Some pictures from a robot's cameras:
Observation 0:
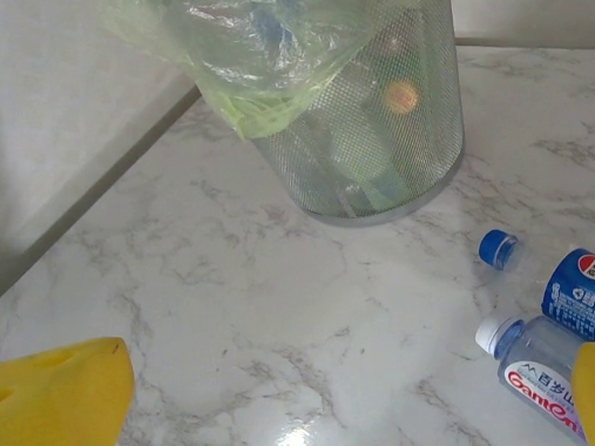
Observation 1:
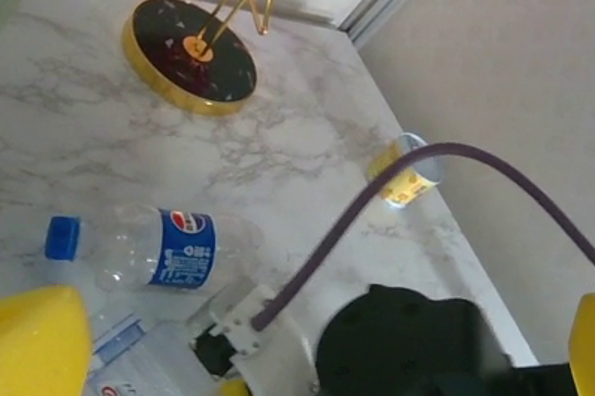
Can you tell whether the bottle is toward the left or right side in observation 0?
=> right
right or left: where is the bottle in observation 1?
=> left
